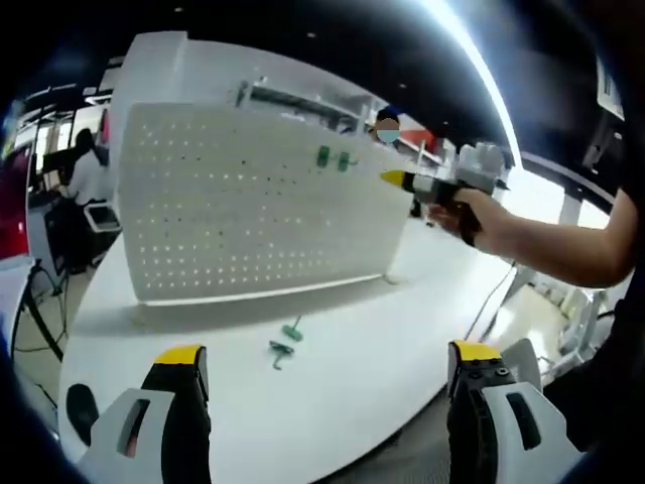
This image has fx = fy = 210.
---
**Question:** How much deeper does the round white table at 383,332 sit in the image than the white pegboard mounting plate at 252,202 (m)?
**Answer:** Just about 0.067 m.

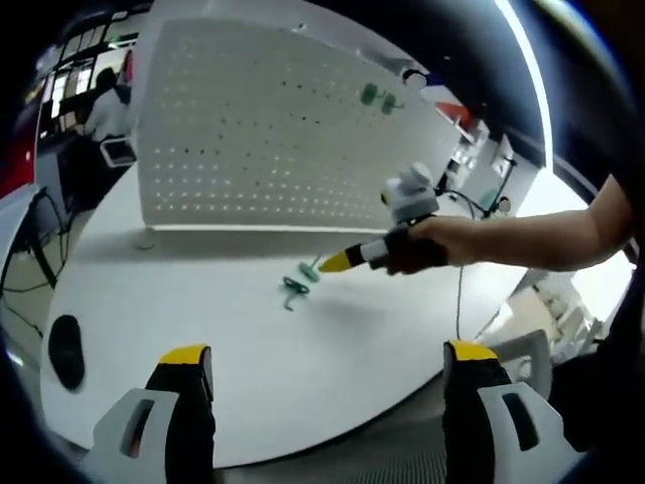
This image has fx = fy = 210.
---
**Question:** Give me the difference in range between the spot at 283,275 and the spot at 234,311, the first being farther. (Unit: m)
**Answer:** 0.088 m farther.

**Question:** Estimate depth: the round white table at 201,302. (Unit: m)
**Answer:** Approximately 0.250 m.

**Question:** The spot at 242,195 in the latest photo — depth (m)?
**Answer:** Somewhere near 0.355 m.

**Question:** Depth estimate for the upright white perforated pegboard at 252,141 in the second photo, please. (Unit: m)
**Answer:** The camera is 0.300 m from the upright white perforated pegboard at 252,141 in the second photo.

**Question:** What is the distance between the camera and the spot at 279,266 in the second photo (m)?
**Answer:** Roughly 0.360 m.

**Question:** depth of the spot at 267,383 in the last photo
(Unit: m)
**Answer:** The spot at 267,383 in the last photo sits about 0.201 m away.

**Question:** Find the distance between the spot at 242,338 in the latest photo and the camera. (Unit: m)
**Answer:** Its depth is about 0.236 m.

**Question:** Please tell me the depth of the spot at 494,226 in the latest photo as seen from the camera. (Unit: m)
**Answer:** Maybe 0.210 m.

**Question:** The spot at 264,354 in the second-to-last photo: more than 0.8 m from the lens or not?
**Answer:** No

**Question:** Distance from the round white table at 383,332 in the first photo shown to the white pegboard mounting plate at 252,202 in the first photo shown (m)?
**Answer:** That's roughly 0.377 m.

